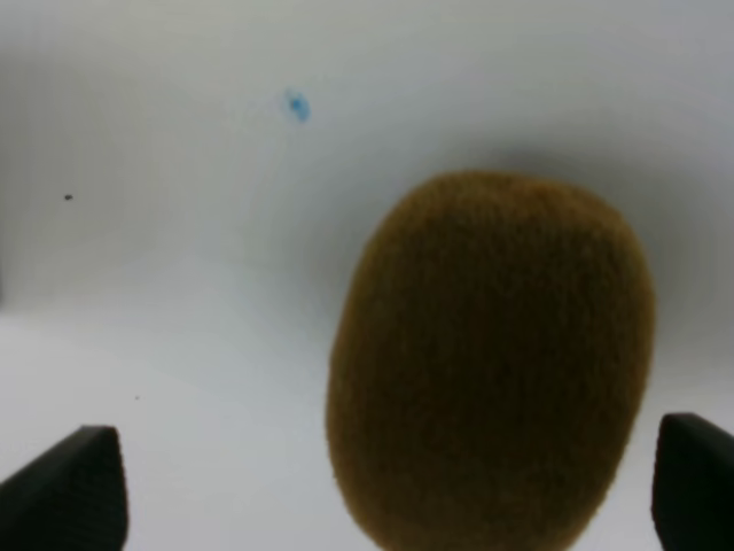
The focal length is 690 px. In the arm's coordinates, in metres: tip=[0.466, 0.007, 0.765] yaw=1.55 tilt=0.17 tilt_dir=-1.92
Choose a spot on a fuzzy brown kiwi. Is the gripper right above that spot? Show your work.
Fuzzy brown kiwi: pixel (493, 350)
Going straight down, the gripper lands at: (394, 457)
Error right in the picture: about 0.017 m
Error up in the picture: about 0.023 m
Picture right, in the arm's axes = (cos(yaw), sin(yaw)) = (cos(1.55), sin(1.55)) = (0.021, 1.000)
Picture up, in the arm's axes = (-sin(yaw), cos(yaw)) = (-1.000, 0.021)
Move = error right * picture right + error up * picture up = 0.017 * (0.021, 1.000) + 0.023 * (-1.000, 0.021) = (-0.023, 0.017) m
New position = tip + move = (0.466, 0.007) + (-0.023, 0.017) = (0.443, 0.024) m
Length of the move = sqrt((-0.023)^2 + 0.017^2) = 0.029 m
Lined up (within 0.02 m)? 0.029 >= 0.02, so no
